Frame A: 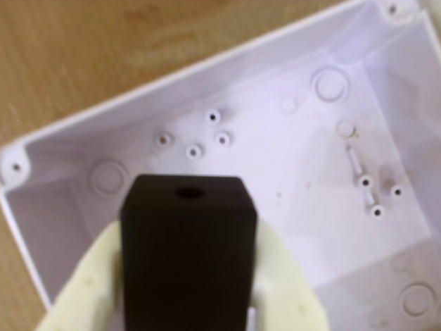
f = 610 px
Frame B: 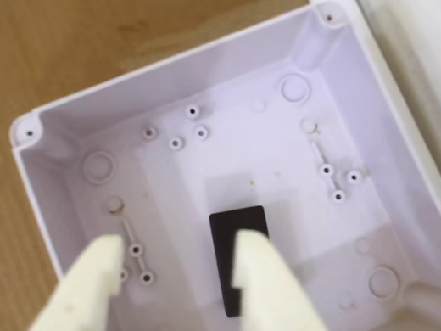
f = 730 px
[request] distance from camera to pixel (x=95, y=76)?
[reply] The depth is 11 inches.
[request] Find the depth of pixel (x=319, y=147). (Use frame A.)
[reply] Its depth is about 8 inches.
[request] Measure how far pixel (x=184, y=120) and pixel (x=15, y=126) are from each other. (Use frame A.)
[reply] Estimated: 2 inches.
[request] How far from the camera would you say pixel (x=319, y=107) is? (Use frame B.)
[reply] I'd estimate 11 inches.
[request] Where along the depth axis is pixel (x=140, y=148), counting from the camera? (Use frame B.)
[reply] About 11 inches.
